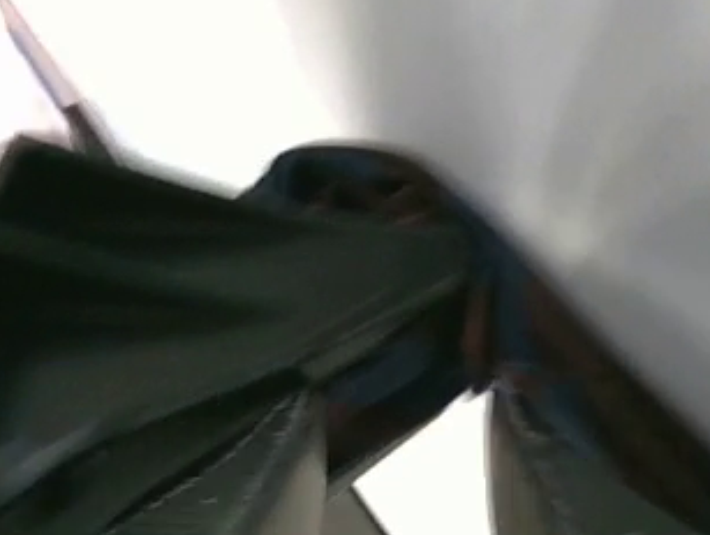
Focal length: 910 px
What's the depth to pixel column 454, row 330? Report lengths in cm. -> ~16.5cm.
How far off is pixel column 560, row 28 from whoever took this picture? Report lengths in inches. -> ~4.9in.
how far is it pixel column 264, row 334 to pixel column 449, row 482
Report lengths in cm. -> ~13.2cm.
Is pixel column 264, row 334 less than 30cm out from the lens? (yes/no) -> Yes.
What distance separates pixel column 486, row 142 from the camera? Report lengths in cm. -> ~15.5cm.
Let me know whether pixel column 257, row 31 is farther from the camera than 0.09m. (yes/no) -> Yes.
